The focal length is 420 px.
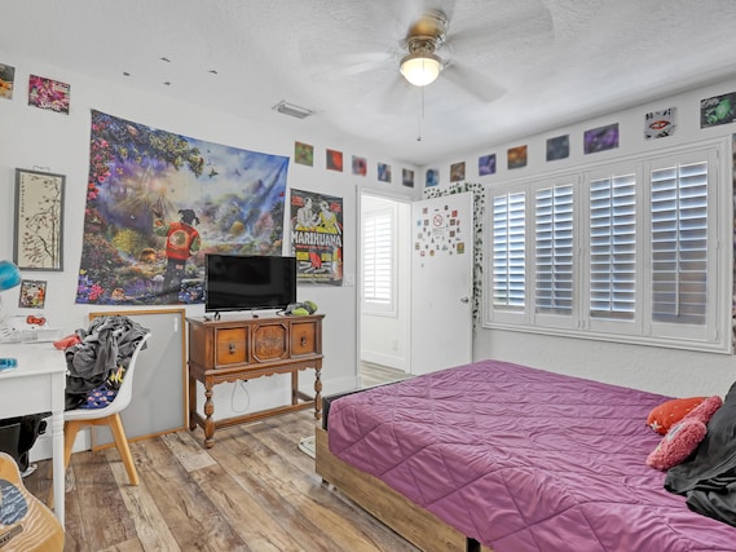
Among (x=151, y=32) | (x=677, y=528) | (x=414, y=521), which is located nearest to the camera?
(x=677, y=528)

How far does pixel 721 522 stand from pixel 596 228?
9.07 ft

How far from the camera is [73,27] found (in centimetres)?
227

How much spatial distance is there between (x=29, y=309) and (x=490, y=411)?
2824mm

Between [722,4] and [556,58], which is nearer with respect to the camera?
[722,4]

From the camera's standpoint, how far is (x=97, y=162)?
2.85 meters

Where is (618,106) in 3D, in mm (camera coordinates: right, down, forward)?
(1985, -1340, 3331)

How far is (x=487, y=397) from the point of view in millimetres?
2330

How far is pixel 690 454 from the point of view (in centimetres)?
150

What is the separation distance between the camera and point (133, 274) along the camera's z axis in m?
3.00

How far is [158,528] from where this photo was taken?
1.99 m

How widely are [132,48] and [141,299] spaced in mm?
1646

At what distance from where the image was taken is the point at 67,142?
2.75m

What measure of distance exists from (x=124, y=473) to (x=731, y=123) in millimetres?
4572

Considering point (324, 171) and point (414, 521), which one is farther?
point (324, 171)

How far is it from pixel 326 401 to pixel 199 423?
1.35 m

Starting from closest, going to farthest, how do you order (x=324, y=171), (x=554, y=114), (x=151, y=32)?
(x=151, y=32)
(x=554, y=114)
(x=324, y=171)

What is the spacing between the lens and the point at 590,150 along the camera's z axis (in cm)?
360

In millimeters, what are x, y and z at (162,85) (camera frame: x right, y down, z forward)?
(-1465, -1353, 2961)

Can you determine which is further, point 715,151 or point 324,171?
point 324,171

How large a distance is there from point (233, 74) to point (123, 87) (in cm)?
85

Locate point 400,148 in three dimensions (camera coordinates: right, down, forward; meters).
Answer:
(0.34, -1.34, 4.38)

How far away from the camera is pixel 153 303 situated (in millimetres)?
3090
